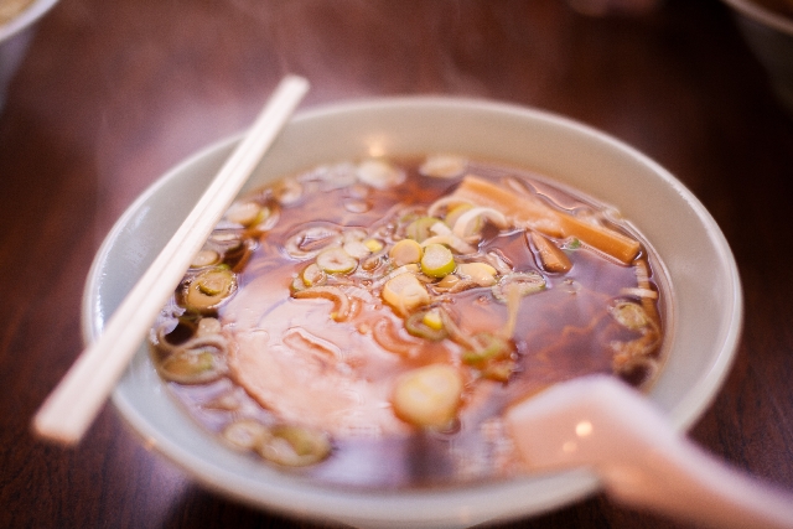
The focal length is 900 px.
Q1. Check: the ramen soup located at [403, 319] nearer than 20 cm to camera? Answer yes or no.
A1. No.

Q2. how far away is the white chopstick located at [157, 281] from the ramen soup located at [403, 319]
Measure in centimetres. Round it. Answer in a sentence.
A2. Going straight from the ramen soup located at [403, 319] to the white chopstick located at [157, 281] covers 8 cm.

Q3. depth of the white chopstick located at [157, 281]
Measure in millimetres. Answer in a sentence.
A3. The z-distance from the camera to the white chopstick located at [157, 281] is 283 mm.

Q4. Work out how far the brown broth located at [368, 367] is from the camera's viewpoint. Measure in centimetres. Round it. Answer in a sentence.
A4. The brown broth located at [368, 367] appears at a camera distance of 29 cm.

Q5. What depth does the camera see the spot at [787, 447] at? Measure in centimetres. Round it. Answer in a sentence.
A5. The distance between the lens and the spot at [787, 447] is 30 cm.

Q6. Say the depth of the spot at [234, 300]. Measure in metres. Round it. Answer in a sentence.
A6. The camera is separated from the spot at [234, 300] by 0.32 m.

